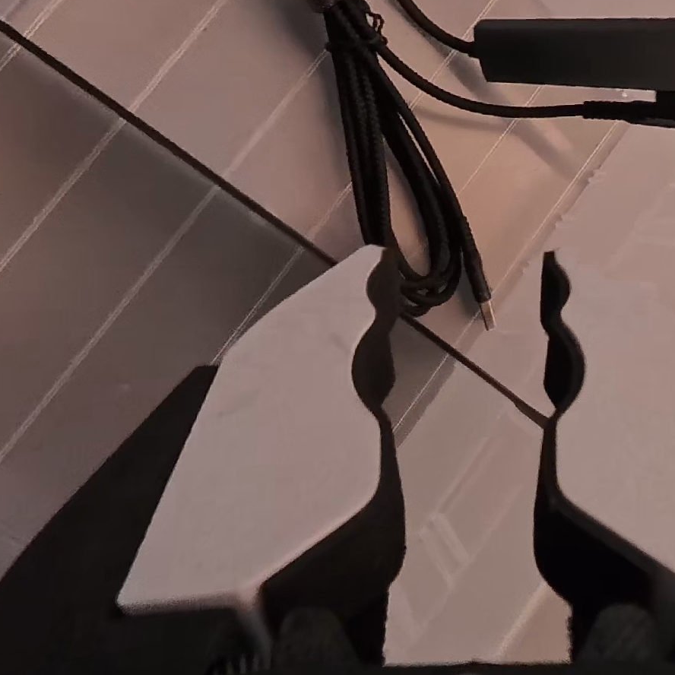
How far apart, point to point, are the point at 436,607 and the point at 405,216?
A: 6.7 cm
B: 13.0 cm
B
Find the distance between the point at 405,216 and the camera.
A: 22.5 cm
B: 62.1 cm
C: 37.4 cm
A
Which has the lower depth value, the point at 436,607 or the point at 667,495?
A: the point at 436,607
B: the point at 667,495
B
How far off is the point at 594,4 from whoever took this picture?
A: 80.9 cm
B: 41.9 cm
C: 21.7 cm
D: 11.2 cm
C
